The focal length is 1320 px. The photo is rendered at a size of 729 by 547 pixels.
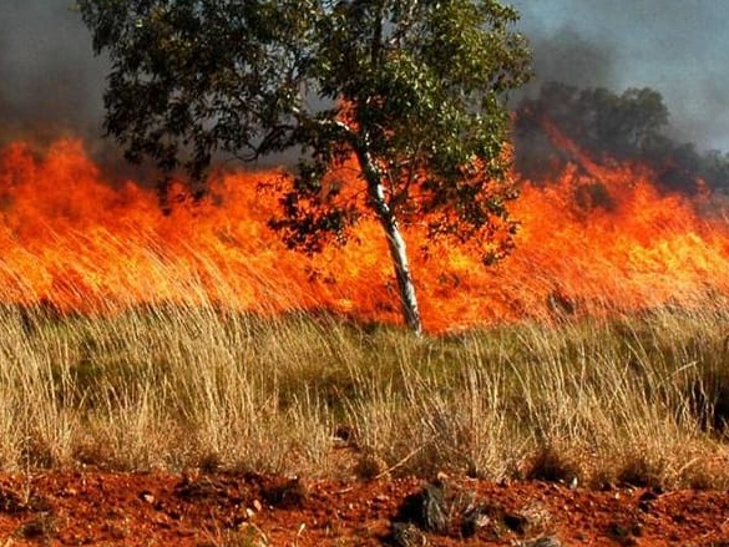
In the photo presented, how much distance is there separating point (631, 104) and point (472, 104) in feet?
84.2

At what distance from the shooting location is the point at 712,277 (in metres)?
15.7

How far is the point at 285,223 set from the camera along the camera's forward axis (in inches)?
641

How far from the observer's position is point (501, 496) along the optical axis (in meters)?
7.72

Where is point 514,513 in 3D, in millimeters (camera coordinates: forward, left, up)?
(7372, -821, -1325)

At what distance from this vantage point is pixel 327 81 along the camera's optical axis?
50.0 feet

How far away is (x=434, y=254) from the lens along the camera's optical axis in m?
18.7

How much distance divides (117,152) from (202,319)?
2329cm

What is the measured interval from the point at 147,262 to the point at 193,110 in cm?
193

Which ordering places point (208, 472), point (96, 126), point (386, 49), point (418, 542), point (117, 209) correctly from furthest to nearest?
point (96, 126) → point (117, 209) → point (386, 49) → point (208, 472) → point (418, 542)

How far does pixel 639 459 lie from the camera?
8.61 meters

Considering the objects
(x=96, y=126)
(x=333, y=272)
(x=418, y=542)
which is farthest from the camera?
(x=96, y=126)

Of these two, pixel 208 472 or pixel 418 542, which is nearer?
pixel 418 542

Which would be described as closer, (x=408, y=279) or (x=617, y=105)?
(x=408, y=279)

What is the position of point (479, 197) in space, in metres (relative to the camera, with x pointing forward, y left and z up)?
(16.25, -1.40, 0.94)

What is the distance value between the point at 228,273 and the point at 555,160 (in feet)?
72.1

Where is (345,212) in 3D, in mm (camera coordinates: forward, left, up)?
(16097, 236, 752)

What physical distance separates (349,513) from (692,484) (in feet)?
7.86

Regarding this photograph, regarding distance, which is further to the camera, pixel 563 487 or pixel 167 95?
pixel 167 95

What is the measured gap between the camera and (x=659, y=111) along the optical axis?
40.8 meters

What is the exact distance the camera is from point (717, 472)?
27.9 feet

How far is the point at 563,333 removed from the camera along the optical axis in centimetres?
1421

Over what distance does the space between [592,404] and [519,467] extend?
1082 millimetres
